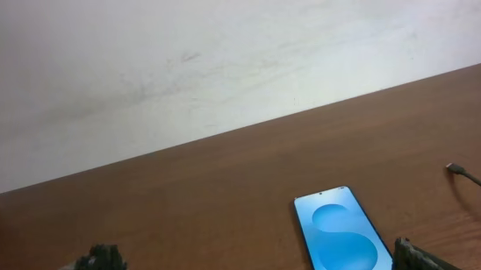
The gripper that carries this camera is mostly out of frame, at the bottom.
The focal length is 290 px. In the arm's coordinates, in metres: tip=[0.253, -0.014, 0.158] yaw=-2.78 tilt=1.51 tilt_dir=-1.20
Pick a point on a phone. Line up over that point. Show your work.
Phone: at (348, 250)
Spot straight below the gripper: below the image
Gap right in the image ≈ 0.054 m
Gap up in the image ≈ 0.138 m
Image right, in the arm's axes = (cos(yaw), sin(yaw)) = (cos(-2.78), sin(-2.78)) = (-0.935, -0.354)
Image up, in the arm's axes = (-sin(yaw), cos(yaw)) = (0.354, -0.935)
Move = gap right × image right + gap up × image up = 0.054 × (-0.935, -0.354) + 0.138 × (0.354, -0.935) = (-0.002, -0.148) m
Target = tip + move = (0.253, -0.014) + (-0.002, -0.148) = (0.251, -0.162) m
Length of the move = √((-0.002)² + (-0.148)²) = 0.148 m
Lined up to begin with (within 0.02 m)? 0.148 ≥ 0.02, so no
